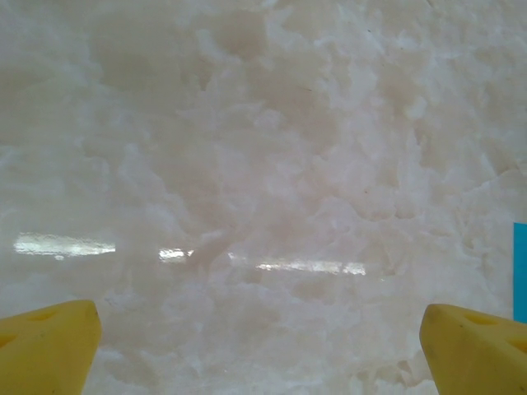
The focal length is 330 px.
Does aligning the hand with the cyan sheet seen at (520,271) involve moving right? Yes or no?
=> Yes.
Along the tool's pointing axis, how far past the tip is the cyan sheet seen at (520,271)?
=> 16.8 cm ahead.
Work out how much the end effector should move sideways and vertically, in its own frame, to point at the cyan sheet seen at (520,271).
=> It's 23.8 cm right and 11.6 cm down in the gripper's frame.
